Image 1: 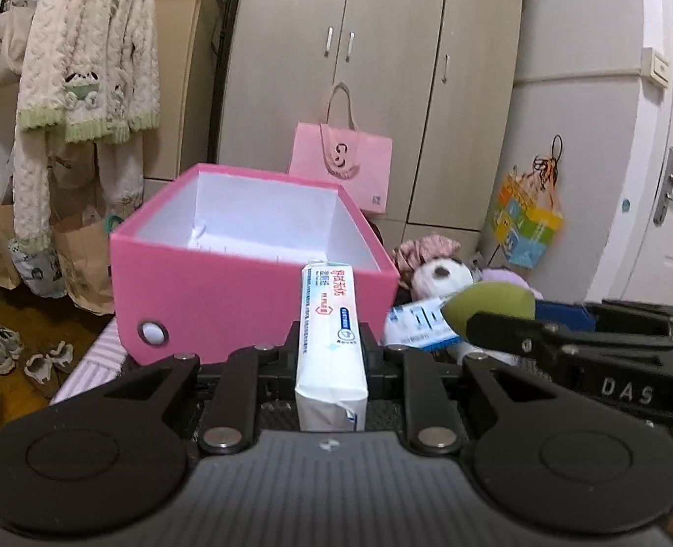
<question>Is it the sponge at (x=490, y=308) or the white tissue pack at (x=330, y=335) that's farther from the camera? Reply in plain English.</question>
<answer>The sponge is the farther one.</answer>
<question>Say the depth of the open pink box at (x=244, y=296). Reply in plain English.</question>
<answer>That's 0.241 m.</answer>
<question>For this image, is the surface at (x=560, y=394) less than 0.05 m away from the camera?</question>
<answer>nope</answer>
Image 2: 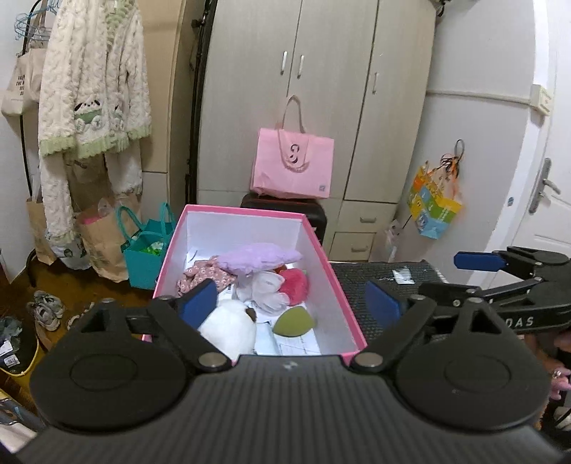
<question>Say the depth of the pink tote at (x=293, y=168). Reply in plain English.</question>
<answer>Looks like 1.054 m.</answer>
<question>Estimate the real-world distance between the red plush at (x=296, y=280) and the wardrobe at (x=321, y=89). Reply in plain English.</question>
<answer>I'd say 0.929 m.</answer>
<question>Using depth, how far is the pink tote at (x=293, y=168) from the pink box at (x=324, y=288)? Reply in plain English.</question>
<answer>Somewhere around 0.778 m.</answer>
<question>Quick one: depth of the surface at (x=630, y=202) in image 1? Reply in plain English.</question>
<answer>About 0.708 m.</answer>
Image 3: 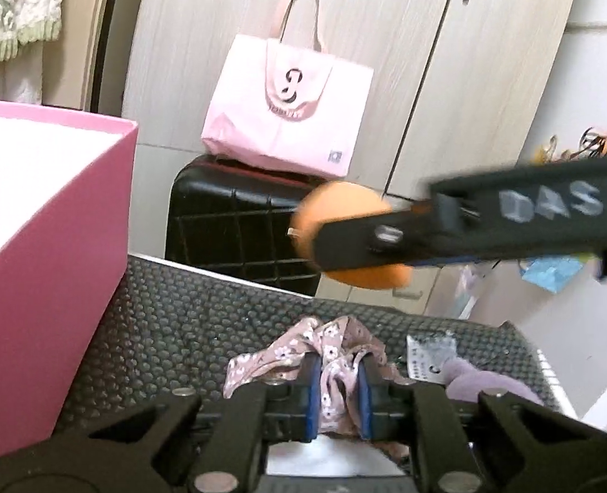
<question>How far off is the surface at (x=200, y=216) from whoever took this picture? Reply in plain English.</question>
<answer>It's about 0.825 m away.</answer>
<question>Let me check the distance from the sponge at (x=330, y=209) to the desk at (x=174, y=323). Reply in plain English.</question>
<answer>Roughly 0.151 m in a straight line.</answer>
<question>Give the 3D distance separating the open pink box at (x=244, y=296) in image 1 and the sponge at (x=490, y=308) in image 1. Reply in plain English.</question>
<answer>Around 0.154 m.</answer>
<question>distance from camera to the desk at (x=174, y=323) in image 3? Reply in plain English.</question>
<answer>0.259 m, roughly.</answer>
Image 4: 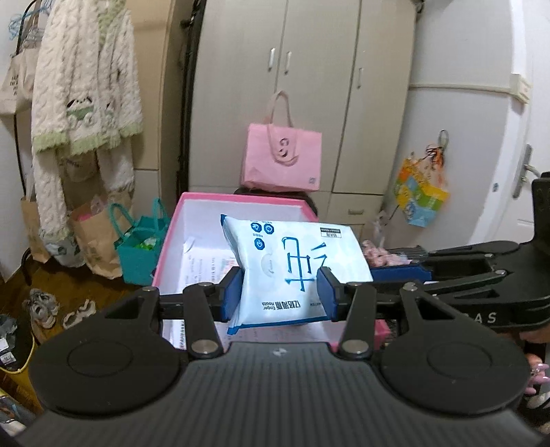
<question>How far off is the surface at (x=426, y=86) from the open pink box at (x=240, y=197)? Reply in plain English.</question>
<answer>That's roughly 1.173 m.</answer>
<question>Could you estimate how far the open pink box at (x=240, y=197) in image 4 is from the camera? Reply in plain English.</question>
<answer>Looks like 0.412 m.</answer>
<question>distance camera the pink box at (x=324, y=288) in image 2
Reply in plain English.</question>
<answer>Depth: 0.336 m.</answer>
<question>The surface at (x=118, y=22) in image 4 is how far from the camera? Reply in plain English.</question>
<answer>Estimated at 0.650 m.</answer>
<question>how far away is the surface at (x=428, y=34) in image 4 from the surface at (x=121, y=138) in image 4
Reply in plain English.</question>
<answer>Looks like 1.571 m.</answer>
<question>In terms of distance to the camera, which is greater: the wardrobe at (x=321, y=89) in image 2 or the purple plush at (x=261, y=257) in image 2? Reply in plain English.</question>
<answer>My answer is the wardrobe.</answer>
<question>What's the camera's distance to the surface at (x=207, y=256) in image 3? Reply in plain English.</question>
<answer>Depth: 0.862 m.</answer>
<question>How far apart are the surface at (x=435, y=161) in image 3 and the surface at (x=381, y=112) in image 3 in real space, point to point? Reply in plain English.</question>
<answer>Just about 0.195 m.</answer>
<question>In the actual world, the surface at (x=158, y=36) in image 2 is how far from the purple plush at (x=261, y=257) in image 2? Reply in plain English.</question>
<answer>The distance is about 1.150 m.</answer>
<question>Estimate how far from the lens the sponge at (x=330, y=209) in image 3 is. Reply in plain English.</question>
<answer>It's roughly 0.160 m from the lens.</answer>
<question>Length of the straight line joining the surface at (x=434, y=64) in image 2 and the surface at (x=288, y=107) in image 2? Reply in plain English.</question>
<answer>They're about 0.833 m apart.</answer>
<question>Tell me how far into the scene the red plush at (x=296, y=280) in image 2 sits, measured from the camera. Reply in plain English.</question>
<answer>Estimated at 0.392 m.</answer>
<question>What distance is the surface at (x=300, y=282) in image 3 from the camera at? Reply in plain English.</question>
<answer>0.898 m or so.</answer>
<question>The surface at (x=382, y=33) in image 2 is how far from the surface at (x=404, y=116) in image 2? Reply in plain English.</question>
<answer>It's about 0.427 m.</answer>
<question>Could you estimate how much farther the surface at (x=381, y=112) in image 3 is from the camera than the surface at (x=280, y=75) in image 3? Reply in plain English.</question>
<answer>Around 0.138 m, I think.</answer>
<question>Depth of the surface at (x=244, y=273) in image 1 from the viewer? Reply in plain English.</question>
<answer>The camera is 0.234 m from the surface at (x=244, y=273) in image 1.</answer>
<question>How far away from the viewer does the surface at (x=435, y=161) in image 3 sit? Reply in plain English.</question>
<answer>Approximately 1.027 m.</answer>
